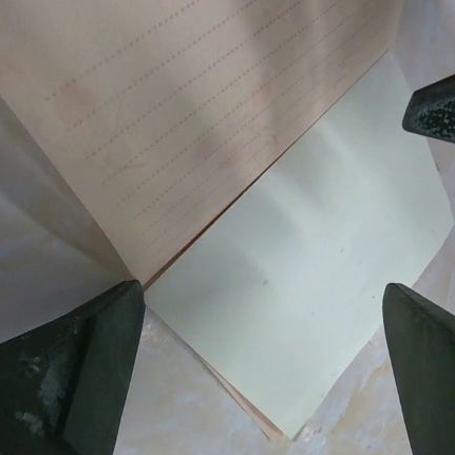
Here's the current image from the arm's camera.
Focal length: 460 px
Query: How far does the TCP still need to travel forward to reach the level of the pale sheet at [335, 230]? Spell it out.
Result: two inches
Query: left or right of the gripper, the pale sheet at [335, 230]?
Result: right
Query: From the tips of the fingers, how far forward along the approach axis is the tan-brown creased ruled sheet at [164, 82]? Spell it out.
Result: two inches
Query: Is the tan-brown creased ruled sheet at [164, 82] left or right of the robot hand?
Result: left
